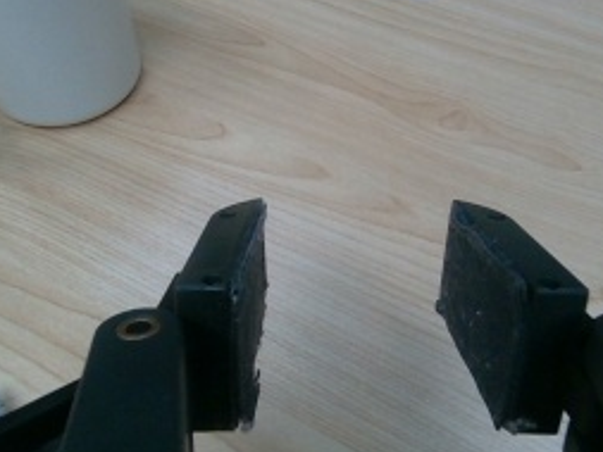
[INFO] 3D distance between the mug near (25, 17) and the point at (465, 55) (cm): 20
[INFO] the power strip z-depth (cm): No power strip in this image.
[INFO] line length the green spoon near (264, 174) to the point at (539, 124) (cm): Not in this picture.
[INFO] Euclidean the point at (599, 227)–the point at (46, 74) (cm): 23
